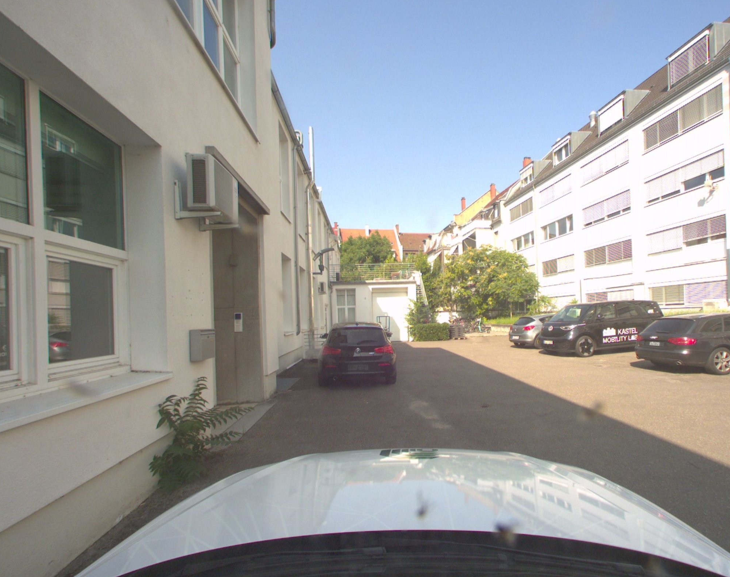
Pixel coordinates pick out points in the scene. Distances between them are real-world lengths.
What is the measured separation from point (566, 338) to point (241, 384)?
10.3 meters

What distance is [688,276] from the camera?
663 inches

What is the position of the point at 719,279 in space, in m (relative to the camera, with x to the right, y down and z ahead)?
(17.04, -0.46, 15.37)

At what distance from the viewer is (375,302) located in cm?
2440

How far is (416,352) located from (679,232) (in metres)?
16.0

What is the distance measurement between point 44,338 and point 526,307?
34742 mm

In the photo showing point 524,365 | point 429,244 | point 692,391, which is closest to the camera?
point 692,391

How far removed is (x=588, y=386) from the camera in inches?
262

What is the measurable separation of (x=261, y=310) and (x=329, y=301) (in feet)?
55.3

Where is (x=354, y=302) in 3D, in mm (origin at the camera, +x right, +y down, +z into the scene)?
(-599, 957, 24311)

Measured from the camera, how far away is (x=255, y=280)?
266 inches

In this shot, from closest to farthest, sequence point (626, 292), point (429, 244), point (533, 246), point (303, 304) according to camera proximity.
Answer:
point (303, 304)
point (626, 292)
point (533, 246)
point (429, 244)

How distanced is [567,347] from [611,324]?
1815mm

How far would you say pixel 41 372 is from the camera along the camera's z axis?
8.64 feet

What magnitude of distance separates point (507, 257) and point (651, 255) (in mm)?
10954

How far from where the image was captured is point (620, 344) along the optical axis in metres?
11.4

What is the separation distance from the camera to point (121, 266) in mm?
3584

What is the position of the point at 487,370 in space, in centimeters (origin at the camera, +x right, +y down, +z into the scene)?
(335, 220, 926)

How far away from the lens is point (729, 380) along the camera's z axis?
6509mm

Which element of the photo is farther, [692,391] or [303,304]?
[303,304]

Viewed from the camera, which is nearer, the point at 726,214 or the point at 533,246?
the point at 726,214

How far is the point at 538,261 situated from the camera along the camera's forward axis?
3016 centimetres

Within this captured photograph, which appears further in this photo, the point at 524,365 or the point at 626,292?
the point at 626,292
